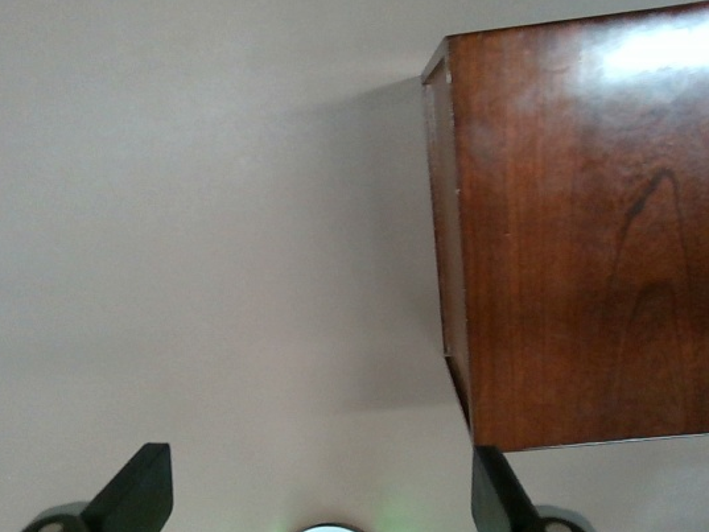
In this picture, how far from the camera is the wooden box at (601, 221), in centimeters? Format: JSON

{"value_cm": 39.7}

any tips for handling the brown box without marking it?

Use soft, padded contact and a gentle grip so the polished surface doesn't get scratched.

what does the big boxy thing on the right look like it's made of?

It looks like reddish-brown wood with a glossy finish.

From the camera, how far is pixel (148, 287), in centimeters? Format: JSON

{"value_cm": 64.8}

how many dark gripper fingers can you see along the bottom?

Two dark gripper fingers are visible.

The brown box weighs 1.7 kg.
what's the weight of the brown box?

1.7 kg

